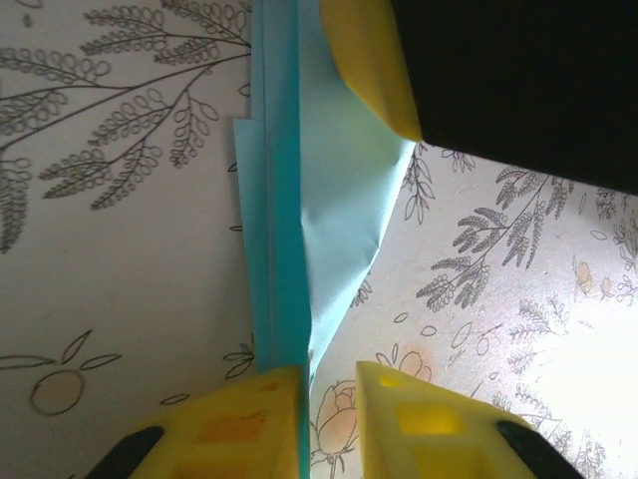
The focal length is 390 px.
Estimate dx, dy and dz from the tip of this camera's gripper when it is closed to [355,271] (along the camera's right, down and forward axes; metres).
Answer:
(0.007, -0.026, 0.011)

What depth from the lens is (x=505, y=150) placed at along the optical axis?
0.054 m

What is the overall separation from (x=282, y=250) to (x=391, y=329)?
0.041 m

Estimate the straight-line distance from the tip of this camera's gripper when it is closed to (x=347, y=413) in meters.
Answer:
0.016

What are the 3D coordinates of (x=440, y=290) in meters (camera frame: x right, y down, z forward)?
(0.037, 0.016, 0.122)

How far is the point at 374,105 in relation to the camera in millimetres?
66

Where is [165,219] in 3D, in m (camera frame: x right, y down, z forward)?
(-0.034, -0.005, 0.083)

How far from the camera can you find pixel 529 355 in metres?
0.144

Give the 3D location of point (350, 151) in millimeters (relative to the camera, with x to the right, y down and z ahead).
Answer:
(8, -24, 105)

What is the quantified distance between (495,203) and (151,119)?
0.372 ft

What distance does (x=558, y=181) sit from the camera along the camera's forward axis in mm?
158

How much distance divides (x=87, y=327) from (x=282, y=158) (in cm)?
5.6

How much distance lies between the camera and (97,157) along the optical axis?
0.077 m

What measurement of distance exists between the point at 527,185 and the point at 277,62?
105mm

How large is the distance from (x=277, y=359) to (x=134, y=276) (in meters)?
0.038

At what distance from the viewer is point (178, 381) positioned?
8.3 centimetres

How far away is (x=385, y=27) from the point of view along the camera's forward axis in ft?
0.180

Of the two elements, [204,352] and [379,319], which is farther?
[379,319]

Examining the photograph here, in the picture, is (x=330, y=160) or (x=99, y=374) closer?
(x=99, y=374)

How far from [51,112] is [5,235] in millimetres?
24

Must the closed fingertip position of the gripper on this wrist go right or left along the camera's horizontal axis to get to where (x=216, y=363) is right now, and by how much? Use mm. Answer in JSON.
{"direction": "left", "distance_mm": 26}

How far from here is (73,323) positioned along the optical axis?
74mm

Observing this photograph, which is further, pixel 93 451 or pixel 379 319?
pixel 379 319

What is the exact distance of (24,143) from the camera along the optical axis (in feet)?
0.234

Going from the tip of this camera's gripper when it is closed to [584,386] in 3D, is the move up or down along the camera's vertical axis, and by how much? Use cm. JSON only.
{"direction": "down", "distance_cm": 2.7}
